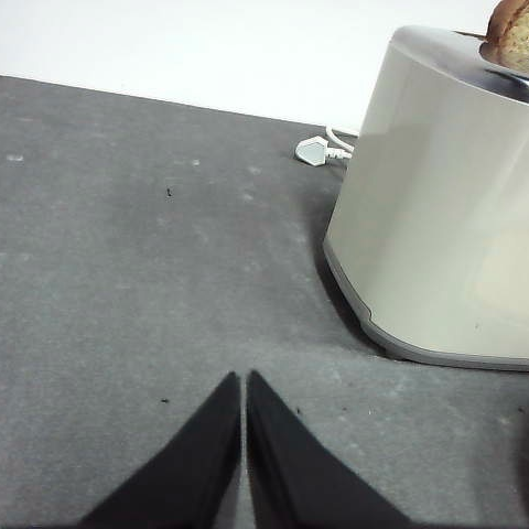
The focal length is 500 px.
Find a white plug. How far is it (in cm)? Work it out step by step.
Position in the image: (313, 151)
Edges: (318, 136), (325, 162)
Span in pixels = √((325 − 318)² + (162 − 136)²) = 27 px
Real span ≈ 3.1 cm
Depth = focal length × real span / span in pixels = 500 × 3.1 / 27 = 57.4 cm
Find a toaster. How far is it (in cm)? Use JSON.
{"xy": [457, 237], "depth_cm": 26.9}
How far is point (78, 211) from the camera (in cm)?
41.6
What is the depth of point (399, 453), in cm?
27.0
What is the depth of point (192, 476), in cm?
7.7
